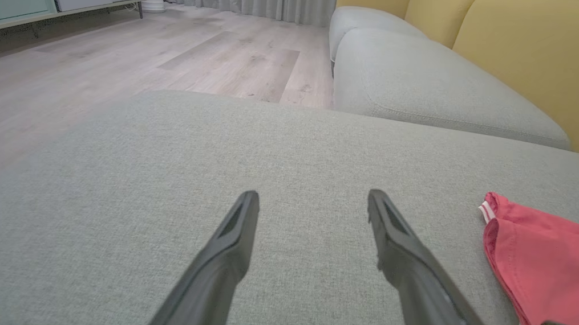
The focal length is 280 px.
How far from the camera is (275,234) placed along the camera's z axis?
237mm

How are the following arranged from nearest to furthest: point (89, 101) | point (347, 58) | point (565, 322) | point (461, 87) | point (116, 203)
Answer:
point (565, 322) < point (116, 203) < point (461, 87) < point (347, 58) < point (89, 101)

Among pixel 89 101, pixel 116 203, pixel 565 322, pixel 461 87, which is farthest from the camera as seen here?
pixel 89 101

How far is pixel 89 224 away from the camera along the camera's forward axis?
0.776ft

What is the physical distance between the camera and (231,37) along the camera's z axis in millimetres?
2423

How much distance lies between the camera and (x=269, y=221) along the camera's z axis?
247 mm

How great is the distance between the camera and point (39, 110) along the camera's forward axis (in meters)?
1.128

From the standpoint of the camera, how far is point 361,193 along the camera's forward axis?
28.4cm

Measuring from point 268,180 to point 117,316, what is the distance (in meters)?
0.165

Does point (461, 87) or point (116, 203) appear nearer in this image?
point (116, 203)

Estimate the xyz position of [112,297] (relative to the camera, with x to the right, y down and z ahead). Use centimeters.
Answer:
(-12.0, 9.2, 19.0)

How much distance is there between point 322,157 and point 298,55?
2.037 meters

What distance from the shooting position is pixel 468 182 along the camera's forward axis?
1.025 feet

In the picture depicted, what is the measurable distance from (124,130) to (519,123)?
803 mm

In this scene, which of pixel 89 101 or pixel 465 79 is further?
pixel 89 101

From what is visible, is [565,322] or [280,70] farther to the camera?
[280,70]

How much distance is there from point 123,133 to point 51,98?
118.5cm

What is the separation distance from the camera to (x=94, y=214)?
0.805ft

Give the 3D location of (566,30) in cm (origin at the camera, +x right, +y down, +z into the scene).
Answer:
(81.7, -39.7, 74.2)

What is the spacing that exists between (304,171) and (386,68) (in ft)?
2.097

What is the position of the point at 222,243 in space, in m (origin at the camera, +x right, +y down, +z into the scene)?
(-0.019, 0.023, 0.079)

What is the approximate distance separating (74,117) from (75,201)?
1066mm

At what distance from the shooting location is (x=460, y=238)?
24.3 centimetres
